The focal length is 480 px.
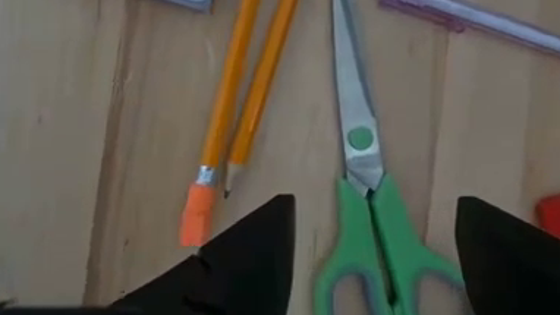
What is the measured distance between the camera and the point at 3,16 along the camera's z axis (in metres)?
0.187

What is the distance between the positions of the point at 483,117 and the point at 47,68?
0.609ft

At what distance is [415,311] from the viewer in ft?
0.671

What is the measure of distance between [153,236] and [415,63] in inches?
5.29

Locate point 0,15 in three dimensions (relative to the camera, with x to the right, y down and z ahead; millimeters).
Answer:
(-103, -53, 187)

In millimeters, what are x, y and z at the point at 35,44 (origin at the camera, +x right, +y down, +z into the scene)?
(-91, -43, 189)

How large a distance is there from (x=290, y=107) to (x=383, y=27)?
56mm

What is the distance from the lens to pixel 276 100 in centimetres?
20.2

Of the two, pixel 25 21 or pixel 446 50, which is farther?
pixel 446 50

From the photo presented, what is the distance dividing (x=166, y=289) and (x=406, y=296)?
0.158m

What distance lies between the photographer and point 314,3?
0.666 feet

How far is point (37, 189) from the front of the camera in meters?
0.190

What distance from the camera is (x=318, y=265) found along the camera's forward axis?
0.206m

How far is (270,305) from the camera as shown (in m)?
0.084

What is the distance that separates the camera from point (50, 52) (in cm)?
19.0

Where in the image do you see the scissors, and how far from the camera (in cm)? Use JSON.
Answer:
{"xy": [365, 236], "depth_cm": 20.1}

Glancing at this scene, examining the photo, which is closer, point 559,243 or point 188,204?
point 559,243

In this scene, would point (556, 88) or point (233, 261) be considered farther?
point (556, 88)
